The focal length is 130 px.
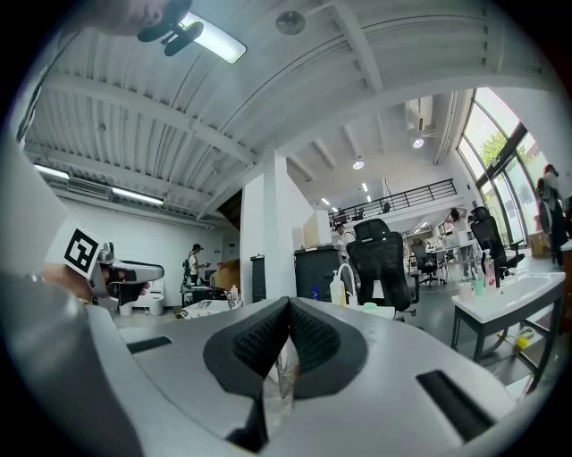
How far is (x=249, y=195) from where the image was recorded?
241.6 cm

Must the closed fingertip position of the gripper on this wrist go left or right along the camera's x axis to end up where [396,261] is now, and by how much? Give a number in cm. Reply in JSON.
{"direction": "right", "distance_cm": 87.7}

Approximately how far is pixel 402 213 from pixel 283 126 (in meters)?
5.914

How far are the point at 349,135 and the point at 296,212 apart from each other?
4.432 meters

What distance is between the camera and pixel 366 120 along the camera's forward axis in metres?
4.041

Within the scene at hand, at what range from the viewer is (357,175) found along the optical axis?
237.65 inches

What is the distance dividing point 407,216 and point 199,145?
7.077 metres

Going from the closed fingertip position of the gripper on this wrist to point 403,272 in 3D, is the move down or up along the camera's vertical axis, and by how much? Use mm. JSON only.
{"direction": "down", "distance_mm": 292}

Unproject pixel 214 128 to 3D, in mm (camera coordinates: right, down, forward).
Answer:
(-1043, -1410, 1463)

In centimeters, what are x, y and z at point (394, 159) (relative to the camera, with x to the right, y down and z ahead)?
(494.8, -335.9, 495.8)

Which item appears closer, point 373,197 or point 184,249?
point 184,249

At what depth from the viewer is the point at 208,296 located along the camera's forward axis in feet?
5.592

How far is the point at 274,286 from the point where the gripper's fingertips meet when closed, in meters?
1.274

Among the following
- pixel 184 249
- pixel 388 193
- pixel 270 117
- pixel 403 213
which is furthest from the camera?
pixel 388 193

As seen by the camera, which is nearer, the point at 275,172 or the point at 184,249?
the point at 275,172

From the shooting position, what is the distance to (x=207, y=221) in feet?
12.475

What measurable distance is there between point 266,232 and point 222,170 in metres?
1.757

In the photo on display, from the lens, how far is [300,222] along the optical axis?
3727mm

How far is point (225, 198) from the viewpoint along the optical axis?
9.192 ft

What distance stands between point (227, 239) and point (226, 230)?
1.123 feet

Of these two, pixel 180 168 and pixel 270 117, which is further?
pixel 180 168

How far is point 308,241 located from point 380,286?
78.06 inches

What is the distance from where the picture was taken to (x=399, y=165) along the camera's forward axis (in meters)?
4.884

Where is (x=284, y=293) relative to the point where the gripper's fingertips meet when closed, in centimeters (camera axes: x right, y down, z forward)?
(-3.9, 55.7, 113.3)

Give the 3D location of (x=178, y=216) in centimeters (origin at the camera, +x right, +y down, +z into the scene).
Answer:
(-343.5, -43.6, 347.3)

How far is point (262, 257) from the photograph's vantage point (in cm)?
179.0

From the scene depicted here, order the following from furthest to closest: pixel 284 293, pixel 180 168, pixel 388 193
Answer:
pixel 388 193, pixel 180 168, pixel 284 293
